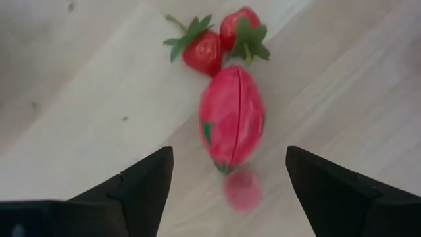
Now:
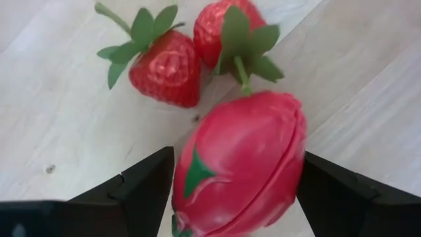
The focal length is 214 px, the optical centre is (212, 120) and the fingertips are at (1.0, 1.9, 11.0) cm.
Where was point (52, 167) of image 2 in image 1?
[125, 118]
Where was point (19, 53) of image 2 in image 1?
[113, 42]
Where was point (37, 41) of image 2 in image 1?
[125, 35]
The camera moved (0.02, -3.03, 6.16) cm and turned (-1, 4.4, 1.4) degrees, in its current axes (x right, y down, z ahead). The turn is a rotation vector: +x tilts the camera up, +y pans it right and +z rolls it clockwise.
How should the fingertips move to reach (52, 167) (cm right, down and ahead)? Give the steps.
Same point in image 1: (125, 118)
Lens distortion: small
Corrected for the turn = (125, 118) rotated by (1, -4.4, -1.4) degrees = (105, 117)
Shift in x = 105 - 52 = 53 px
Pixels from centre = 105 - 212 = -107 px
Depth = (focal length × move right - pixels from centre × move ahead) / shift = (214 × 0.02 - (-107) × 6.16) / 53 = (4.28 - (-659.12)) / 53 = 663.4 / 53 = 12.5 cm
Right of the camera ≈ -9.5 cm
Down from the camera ≈ 2.8 cm
Offset = (right, down, depth) - fingertips = (-9.5, 2.8, 12.5) - (1.0, 1.9, 11.0) = (-10.5, 0.9, 1.5) cm
If I closed now, would that point be between the fingertips? no
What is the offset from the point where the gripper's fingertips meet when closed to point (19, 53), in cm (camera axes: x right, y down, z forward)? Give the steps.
Same point in image 1: (113, 42)
Lens distortion: small
Corrected for the turn = (113, 42) rotated by (1, -4.4, -1.4) degrees = (89, 37)
Shift in x = 89 - 19 = 70 px
Pixels from centre = 89 - 212 = -123 px
Depth = (focal length × move right - pixels from centre × move ahead) / shift = (214 × 0.02 - (-123) × 6.16) / 70 = (4.28 - (-757.68)) / 70 = 761.96 / 70 = 10.9 cm
Right of the camera ≈ -10.0 cm
Down from the camera ≈ -3.5 cm
Offset = (right, down, depth) - fingertips = (-10.0, -3.5, 10.9) - (1.0, 1.9, 11.0) = (-11.0, -5.4, -0.1) cm
If I closed now, would that point be between the fingertips? no
